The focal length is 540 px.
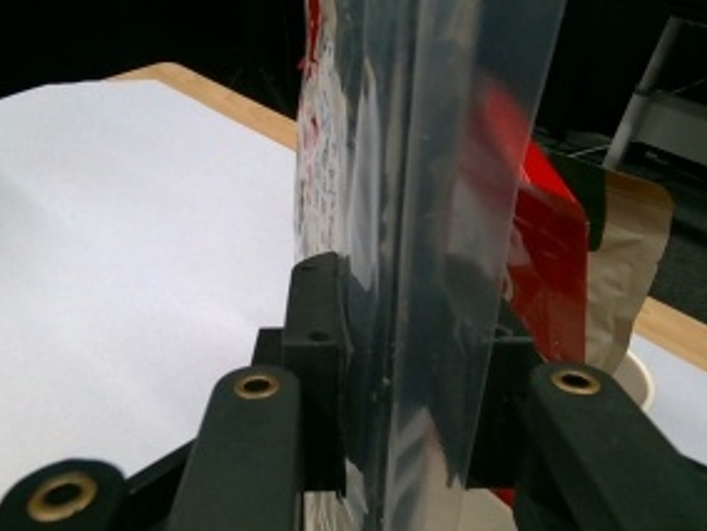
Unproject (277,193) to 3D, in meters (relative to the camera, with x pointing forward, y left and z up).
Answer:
(0.506, 0.071, 0.068)

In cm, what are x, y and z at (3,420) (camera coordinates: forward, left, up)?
(30.9, 20.5, -9.0)

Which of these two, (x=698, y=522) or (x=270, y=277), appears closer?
(x=698, y=522)

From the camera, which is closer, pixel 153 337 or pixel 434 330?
pixel 434 330

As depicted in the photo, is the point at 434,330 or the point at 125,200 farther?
the point at 125,200

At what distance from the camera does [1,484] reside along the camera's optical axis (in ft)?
0.93

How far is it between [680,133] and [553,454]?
1.75m

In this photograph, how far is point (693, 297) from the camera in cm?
146.9

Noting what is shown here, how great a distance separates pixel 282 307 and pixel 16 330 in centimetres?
18.2

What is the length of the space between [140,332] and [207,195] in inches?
6.64

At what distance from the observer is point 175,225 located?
0.46 meters

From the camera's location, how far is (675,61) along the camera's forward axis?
5.203 ft

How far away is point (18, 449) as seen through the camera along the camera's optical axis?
0.30 meters

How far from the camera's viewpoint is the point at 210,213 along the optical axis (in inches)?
18.73

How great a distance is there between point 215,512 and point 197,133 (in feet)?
1.89

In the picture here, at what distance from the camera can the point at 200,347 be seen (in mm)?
363

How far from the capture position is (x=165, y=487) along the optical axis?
6.6 centimetres
